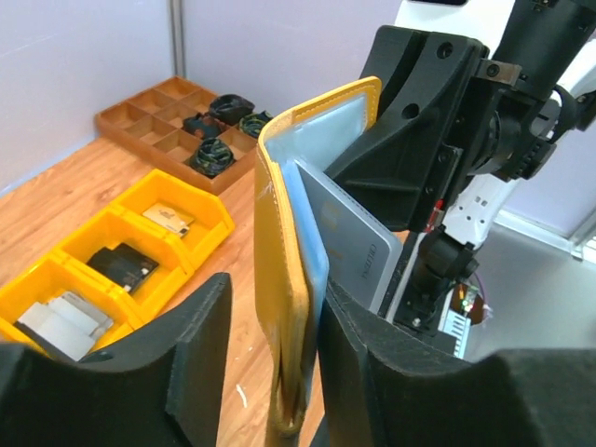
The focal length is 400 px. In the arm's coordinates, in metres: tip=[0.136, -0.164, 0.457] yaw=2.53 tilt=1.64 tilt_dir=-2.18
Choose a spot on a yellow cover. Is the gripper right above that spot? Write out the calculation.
Yellow cover: at (283, 303)
Going straight down, the gripper lands at: (267, 277)
Gap right in the picture ≈ 0.004 m
Gap up in the picture ≈ -0.022 m
Picture right, in the arm's axes = (cos(yaw), sin(yaw)) = (cos(2.53), sin(2.53)) = (-0.819, 0.574)
Picture up, in the arm's axes = (-sin(yaw), cos(yaw)) = (-0.574, -0.819)
Move = gap right * picture right + gap up * picture up = 0.004 * (-0.819, 0.574) + (-0.022) * (-0.574, -0.819) = (0.009, 0.020) m
Goal = tip + move = (0.136, -0.164) + (0.009, 0.020) = (0.145, -0.144) m
Length of the move = sqrt(0.009^2 + 0.020^2) = 0.022 m
Lined up (within 0.02 m)? 0.022 >= 0.02, so no
